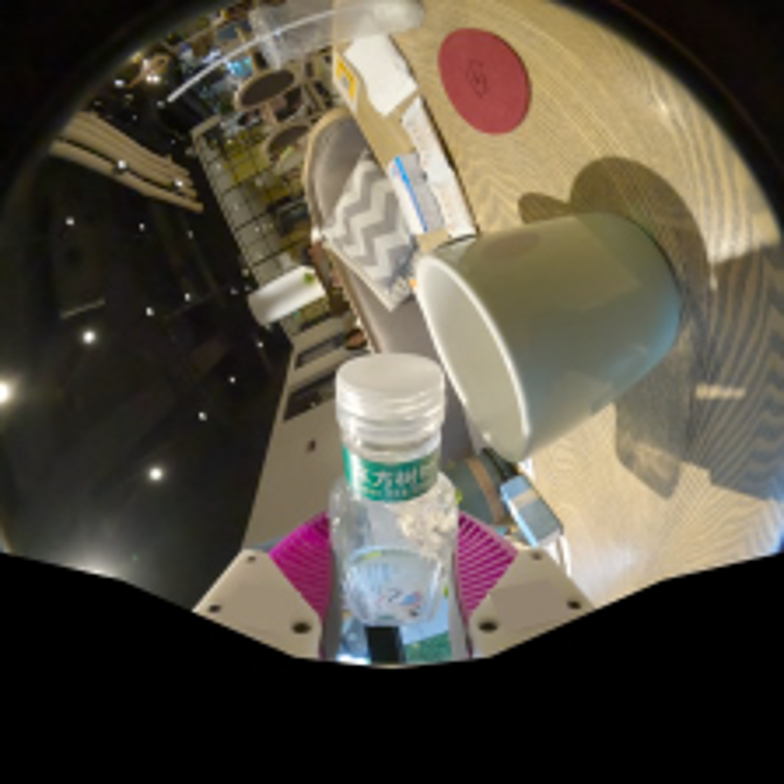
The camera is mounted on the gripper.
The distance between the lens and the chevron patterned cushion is 96 centimeters.
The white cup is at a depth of 7 centimeters.
